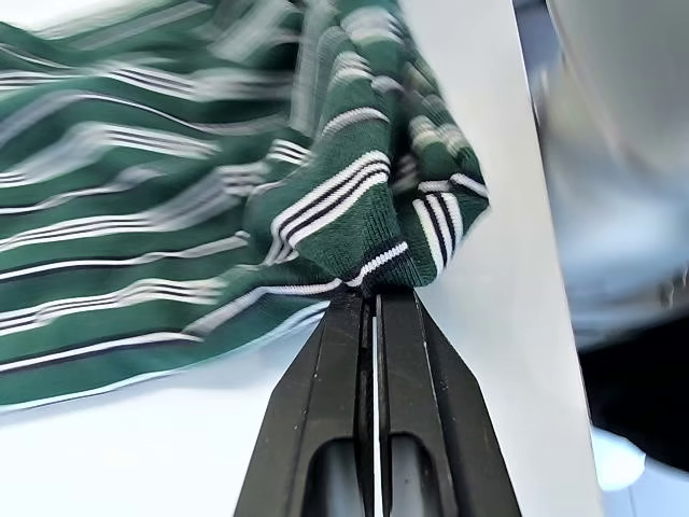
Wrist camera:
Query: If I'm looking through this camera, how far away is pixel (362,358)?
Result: 6.7 centimetres
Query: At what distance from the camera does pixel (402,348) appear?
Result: 6.7 centimetres
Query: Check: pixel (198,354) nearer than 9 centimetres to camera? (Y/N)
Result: N
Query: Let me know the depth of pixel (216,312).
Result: 13.7 centimetres
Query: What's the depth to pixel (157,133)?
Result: 17.4 centimetres
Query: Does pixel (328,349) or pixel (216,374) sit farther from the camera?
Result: pixel (216,374)
